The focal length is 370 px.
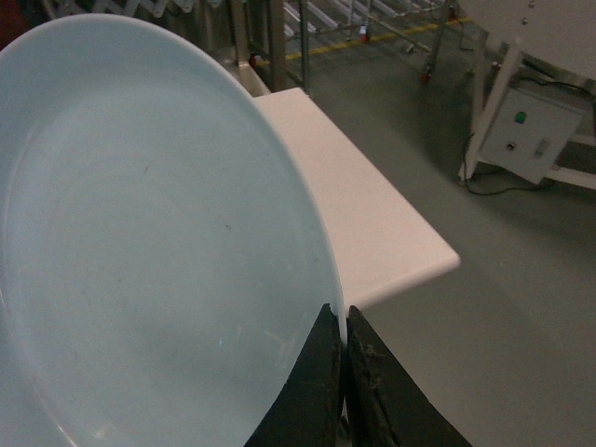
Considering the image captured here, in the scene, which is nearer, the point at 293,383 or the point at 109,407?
the point at 293,383

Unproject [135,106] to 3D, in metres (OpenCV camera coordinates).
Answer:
(-0.057, -0.043, 0.126)

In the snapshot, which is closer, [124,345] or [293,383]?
[293,383]

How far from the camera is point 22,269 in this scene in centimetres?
15.3

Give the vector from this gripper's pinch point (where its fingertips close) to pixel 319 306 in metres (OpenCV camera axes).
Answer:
(-0.005, -0.002, 0.001)

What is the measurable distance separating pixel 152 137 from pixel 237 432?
0.335 ft

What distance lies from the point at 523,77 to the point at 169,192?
158.6 cm

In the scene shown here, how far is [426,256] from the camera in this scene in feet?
1.518

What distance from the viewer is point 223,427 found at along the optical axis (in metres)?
0.126

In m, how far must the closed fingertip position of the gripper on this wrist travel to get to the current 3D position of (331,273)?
0.015

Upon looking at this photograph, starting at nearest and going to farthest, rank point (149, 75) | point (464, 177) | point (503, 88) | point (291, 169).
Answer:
point (291, 169)
point (149, 75)
point (503, 88)
point (464, 177)

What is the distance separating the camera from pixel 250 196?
0.359ft

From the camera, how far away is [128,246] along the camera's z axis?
0.135 meters

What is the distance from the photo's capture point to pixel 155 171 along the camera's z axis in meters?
0.128

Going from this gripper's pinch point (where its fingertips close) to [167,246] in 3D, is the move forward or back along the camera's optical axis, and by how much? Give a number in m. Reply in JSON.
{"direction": "forward", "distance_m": 0.028}

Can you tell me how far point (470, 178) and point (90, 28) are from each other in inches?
72.08

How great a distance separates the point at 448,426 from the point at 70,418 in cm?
15.6

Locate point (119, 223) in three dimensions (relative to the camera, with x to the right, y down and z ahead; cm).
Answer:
(-6.7, -0.3, 13.6)

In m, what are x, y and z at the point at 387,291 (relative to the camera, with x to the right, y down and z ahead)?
(0.098, 0.069, 0.435)

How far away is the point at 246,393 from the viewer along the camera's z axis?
11.2 cm

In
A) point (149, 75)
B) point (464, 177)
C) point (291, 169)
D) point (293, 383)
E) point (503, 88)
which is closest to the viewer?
point (293, 383)

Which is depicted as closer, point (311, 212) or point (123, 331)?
point (311, 212)

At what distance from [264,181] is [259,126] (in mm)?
15

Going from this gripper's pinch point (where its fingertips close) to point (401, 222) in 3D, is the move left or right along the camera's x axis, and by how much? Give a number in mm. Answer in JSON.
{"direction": "right", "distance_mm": 123}

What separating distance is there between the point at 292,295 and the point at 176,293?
0.158 ft

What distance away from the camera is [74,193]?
0.142 m

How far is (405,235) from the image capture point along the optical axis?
1.598ft
